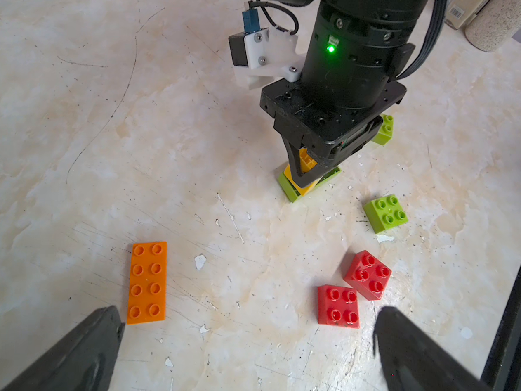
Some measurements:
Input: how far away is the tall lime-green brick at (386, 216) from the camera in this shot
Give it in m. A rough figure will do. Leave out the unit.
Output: 0.30
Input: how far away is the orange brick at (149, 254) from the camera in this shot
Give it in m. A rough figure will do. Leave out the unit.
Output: 0.26
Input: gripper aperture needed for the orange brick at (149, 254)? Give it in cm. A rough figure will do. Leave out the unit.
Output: 3
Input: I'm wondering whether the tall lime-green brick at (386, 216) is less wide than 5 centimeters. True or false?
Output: True
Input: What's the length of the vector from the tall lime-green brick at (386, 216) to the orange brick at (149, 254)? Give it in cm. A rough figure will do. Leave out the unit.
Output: 24
